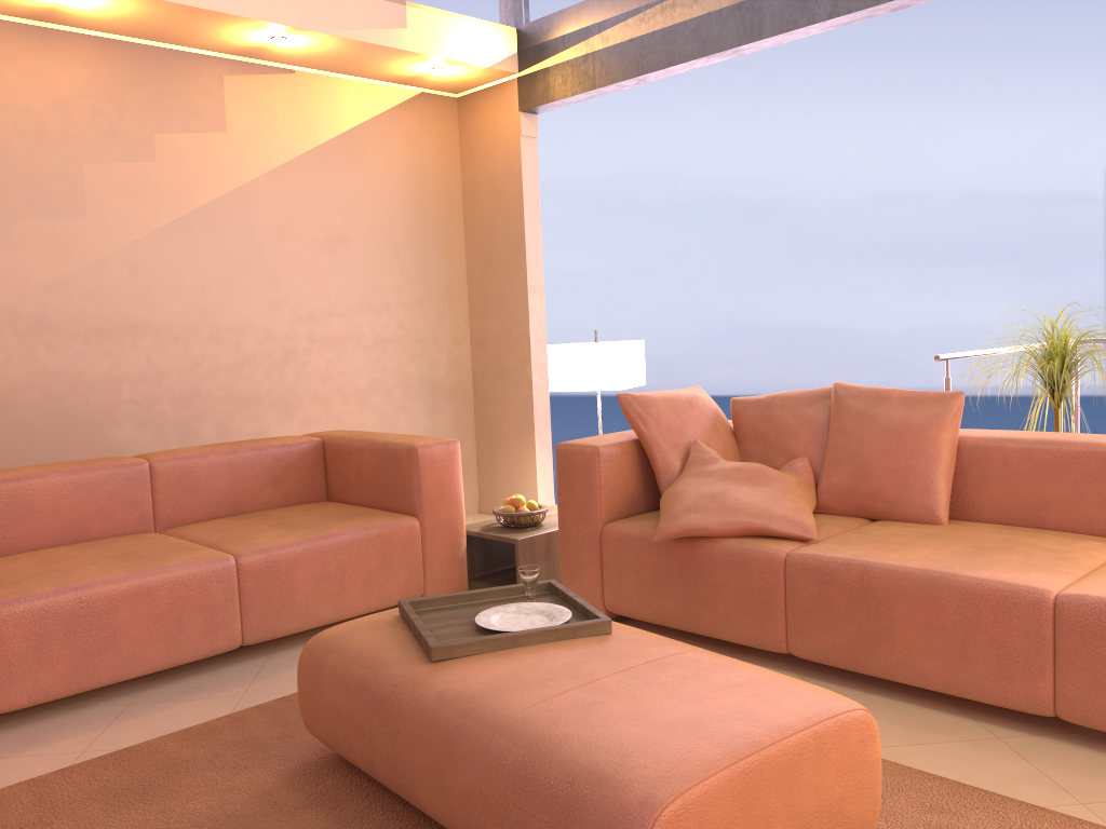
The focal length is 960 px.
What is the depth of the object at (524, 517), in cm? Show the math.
Endpoints: (493, 513), (547, 511)
Real size: about 22.9 cm
Size in the image = sqrt((547 - 493)^2 + (513 - 511)^2) = 54 px
Depth = focal length * real size / size in the image = 960 * 22.9 / 54 = 407.1 cm
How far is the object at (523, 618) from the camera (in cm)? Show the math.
Endpoints: (475, 622), (570, 610)
Real size: about 23.7 cm
Size in the image = sqrt((570 - 475)^2 + (622 - 610)^2) = 96 px
Depth = focal length * real size / size in the image = 960 * 23.7 / 96 = 237.0 cm
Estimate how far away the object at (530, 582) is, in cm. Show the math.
Endpoints: (529, 564), (529, 601)
Real size: about 9.8 cm
Size in the image = 601 - 564 = 37 px
Depth = focal length * real size / size in the image = 960 * 9.8 / 37 = 254.3 cm
